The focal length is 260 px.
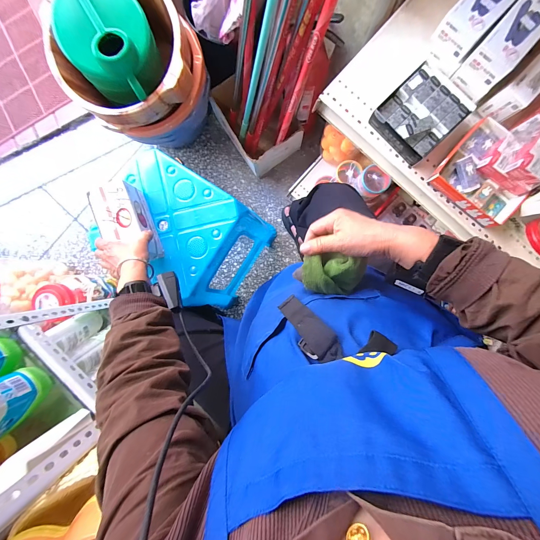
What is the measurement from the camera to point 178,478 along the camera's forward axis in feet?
0.715

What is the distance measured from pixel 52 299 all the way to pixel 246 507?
3.040ft

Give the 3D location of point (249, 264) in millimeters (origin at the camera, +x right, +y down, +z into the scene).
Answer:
(-72, -18, 904)

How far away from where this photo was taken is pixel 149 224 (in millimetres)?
562

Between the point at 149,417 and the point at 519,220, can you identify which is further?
the point at 519,220

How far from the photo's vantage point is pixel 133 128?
0.785 m

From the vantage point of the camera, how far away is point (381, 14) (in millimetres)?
581

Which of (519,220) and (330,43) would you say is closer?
(519,220)

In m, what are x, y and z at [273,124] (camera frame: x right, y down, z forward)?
(0.015, -0.607, 1.072)

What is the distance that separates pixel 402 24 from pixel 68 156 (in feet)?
4.518

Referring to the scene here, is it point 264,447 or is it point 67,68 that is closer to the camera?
point 264,447

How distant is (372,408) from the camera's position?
170mm

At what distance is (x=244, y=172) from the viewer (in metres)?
1.069

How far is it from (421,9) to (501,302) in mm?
548

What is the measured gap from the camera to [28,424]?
0.572 m

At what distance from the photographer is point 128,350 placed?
1.103ft

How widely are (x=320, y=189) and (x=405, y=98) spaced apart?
0.228m

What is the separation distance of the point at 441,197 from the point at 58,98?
1562 mm

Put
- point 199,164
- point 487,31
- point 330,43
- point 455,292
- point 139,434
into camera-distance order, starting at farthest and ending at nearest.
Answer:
1. point 199,164
2. point 330,43
3. point 487,31
4. point 455,292
5. point 139,434

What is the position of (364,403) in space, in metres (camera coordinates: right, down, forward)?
(0.065, 0.091, 0.176)

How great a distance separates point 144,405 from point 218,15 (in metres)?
1.044

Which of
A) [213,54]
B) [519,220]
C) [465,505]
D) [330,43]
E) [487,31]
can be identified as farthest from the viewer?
[213,54]

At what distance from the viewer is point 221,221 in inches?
23.12
